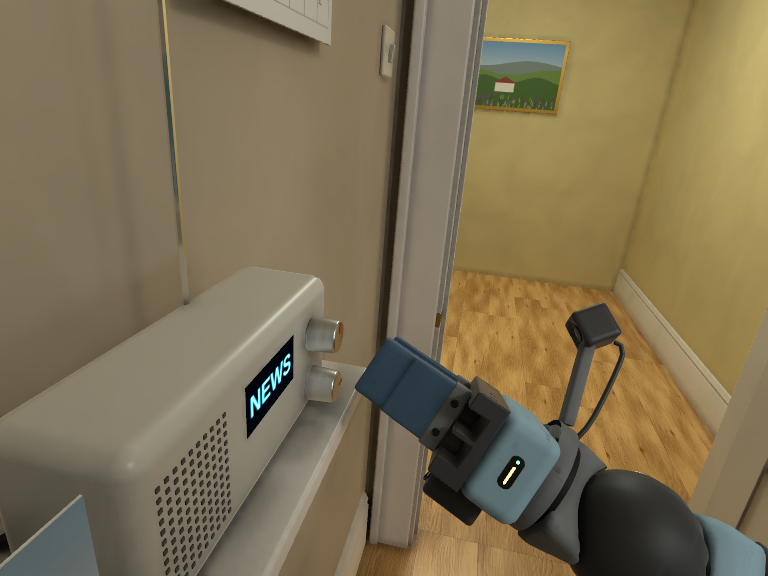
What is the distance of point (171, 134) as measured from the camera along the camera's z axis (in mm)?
234

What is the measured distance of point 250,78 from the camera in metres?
0.428

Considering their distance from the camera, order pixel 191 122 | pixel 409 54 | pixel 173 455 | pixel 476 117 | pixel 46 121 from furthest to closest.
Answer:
1. pixel 476 117
2. pixel 409 54
3. pixel 191 122
4. pixel 46 121
5. pixel 173 455

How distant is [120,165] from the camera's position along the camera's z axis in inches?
11.43

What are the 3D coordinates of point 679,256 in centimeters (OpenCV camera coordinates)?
(179.1, -19.1, 284.5)

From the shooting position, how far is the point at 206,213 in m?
0.390

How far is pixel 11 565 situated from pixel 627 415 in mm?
2582

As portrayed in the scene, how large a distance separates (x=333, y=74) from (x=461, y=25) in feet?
1.544

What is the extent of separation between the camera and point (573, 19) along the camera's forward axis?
3366 millimetres

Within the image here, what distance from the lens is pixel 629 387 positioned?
2526 millimetres

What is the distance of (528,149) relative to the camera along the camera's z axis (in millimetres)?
3720

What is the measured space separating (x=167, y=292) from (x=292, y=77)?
0.957 feet

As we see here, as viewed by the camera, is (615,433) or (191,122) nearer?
(191,122)

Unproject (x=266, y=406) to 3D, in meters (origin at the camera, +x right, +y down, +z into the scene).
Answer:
(-0.063, 0.064, 0.253)

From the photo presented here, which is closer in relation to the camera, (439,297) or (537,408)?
(439,297)

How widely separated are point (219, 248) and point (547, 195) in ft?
12.343

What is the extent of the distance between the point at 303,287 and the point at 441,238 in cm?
85.4

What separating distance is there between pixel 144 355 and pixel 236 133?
267 mm

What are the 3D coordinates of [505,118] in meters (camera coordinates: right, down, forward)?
(0.952, -1.328, 3.679)

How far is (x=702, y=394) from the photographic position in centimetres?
231.8

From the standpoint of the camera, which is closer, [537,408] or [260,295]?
[260,295]

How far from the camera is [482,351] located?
2786 mm

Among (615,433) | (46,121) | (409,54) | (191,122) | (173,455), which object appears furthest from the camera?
(615,433)
